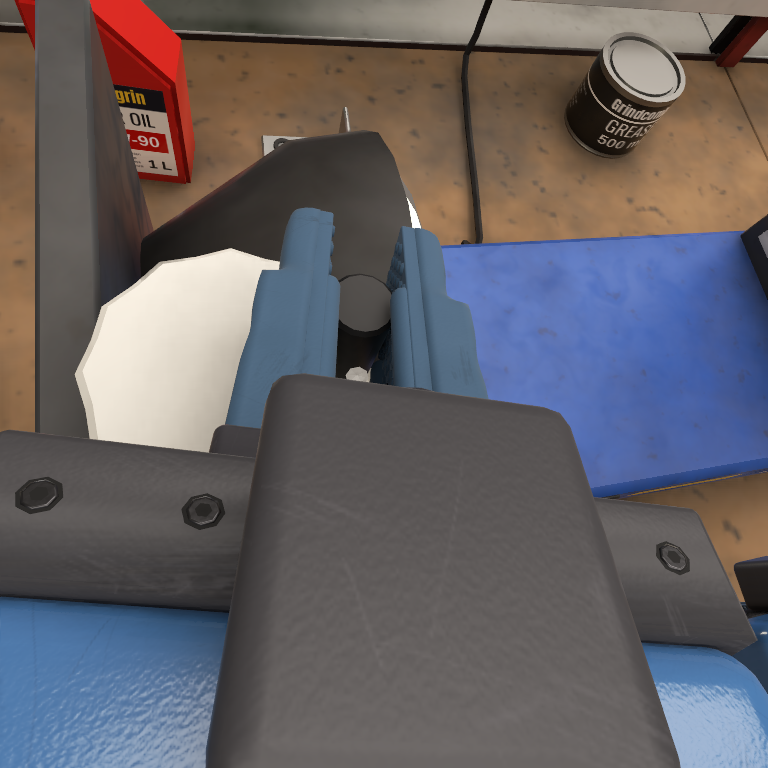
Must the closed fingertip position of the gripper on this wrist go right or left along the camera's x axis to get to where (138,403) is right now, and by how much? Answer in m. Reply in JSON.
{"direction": "left", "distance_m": 0.057}

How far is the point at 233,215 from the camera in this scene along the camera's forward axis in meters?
0.258

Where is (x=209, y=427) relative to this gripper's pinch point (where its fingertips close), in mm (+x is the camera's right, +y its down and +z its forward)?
(-39, 43, -2)

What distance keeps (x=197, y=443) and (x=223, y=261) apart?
0.180ft

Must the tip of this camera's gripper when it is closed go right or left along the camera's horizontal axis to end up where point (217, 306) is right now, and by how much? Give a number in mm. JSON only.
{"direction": "left", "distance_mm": 40}

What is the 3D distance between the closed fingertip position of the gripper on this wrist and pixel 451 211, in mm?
516

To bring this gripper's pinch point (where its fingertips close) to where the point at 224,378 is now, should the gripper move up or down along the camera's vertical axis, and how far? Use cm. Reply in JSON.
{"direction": "down", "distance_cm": 3.0}

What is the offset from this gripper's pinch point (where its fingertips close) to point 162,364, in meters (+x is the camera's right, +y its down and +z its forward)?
(-0.053, 0.027, 0.001)

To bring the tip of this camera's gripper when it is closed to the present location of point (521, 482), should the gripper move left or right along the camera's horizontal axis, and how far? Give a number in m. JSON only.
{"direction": "right", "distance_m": 0.019}

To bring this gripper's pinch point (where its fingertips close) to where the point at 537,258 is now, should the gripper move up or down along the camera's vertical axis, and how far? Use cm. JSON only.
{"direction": "up", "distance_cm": 8.2}

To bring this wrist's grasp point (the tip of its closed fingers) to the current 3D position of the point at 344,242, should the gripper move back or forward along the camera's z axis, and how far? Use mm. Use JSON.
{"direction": "forward", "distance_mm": 86}

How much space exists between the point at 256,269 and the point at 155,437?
0.057 m

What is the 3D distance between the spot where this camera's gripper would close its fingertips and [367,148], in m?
0.135

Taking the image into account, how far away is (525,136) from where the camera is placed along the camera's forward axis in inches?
27.59

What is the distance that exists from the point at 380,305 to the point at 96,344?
8.0 centimetres

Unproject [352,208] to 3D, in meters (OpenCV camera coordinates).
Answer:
(-0.013, -0.074, 0.244)

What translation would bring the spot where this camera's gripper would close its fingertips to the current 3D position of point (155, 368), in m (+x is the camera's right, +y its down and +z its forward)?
(-0.054, 0.028, 0.001)

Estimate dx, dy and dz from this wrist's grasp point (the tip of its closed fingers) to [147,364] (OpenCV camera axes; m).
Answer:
(-0.056, 0.027, 0.001)

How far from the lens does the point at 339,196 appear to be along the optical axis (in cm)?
24.7

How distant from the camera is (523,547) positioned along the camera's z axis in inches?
1.87
